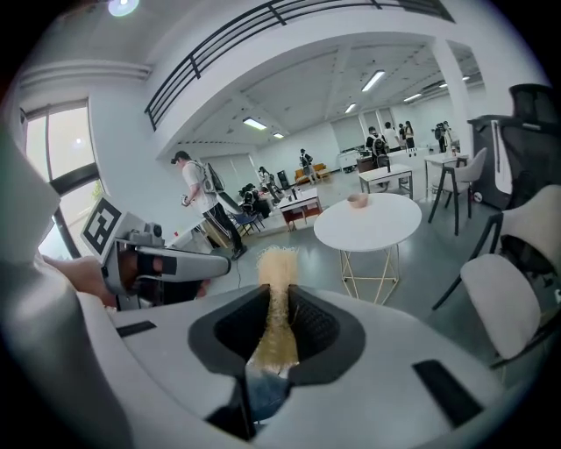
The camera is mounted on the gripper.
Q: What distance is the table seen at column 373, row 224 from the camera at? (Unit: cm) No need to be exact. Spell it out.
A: forty-seven centimetres
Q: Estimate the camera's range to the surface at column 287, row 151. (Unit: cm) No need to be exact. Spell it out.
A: five hundred ninety-three centimetres
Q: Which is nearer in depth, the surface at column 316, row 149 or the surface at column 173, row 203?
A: the surface at column 173, row 203
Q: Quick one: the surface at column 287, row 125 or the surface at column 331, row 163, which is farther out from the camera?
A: the surface at column 331, row 163
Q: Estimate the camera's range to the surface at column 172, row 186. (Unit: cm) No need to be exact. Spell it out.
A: two hundred thirty-nine centimetres
